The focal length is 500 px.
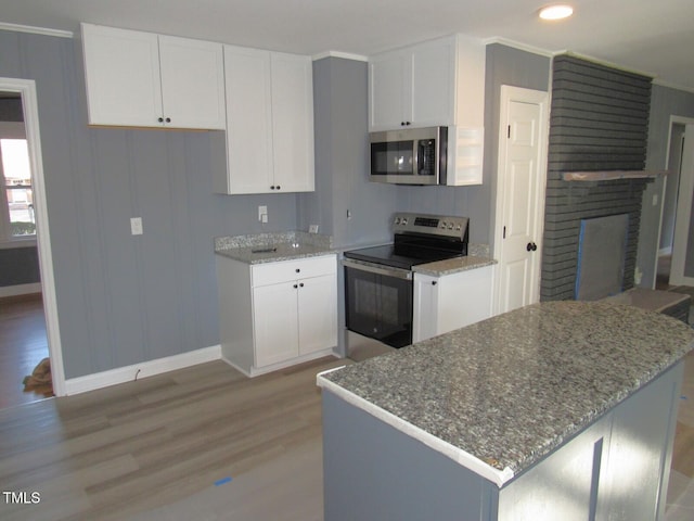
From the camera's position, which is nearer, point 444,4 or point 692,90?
point 444,4

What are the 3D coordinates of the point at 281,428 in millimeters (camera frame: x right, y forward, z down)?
(-387, 2941, 988)

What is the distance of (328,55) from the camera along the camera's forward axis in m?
3.67

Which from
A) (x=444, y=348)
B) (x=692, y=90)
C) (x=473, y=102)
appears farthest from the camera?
(x=692, y=90)

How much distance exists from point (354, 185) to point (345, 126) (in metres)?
0.45

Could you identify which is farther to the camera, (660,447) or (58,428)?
(58,428)

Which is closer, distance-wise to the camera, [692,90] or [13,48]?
[13,48]

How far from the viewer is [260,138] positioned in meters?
3.67

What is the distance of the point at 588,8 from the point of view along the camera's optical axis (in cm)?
269

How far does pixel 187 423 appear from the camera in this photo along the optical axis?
3016 millimetres

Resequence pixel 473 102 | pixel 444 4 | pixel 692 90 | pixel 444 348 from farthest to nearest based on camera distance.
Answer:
pixel 692 90 > pixel 473 102 > pixel 444 4 > pixel 444 348

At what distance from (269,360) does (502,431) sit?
2.68 meters

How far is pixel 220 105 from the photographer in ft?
11.3

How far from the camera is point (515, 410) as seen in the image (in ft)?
4.13

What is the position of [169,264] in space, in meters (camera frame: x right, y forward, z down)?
(-1.31, 3.68, 0.03)

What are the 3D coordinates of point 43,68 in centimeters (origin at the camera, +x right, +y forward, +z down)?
(-185, 305, -117)

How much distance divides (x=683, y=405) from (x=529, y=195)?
1.71 meters

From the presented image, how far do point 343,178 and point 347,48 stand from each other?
930 mm

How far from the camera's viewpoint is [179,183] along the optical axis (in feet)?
11.9

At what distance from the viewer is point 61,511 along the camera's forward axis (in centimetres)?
226

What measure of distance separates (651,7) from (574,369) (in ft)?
7.47

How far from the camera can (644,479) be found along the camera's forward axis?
176cm

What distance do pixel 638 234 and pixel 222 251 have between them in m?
4.01
